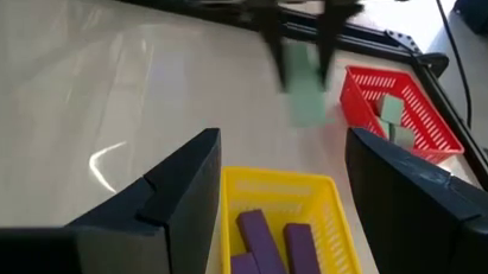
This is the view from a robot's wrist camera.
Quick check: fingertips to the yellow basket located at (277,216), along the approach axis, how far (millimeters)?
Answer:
212
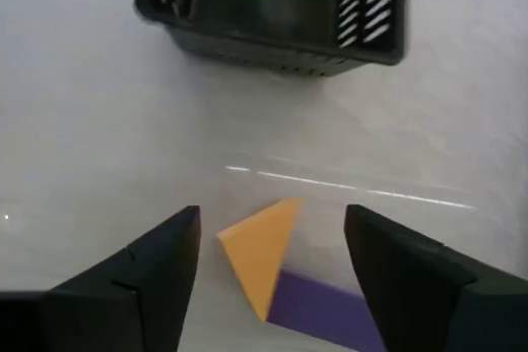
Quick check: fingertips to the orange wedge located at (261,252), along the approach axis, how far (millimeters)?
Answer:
27
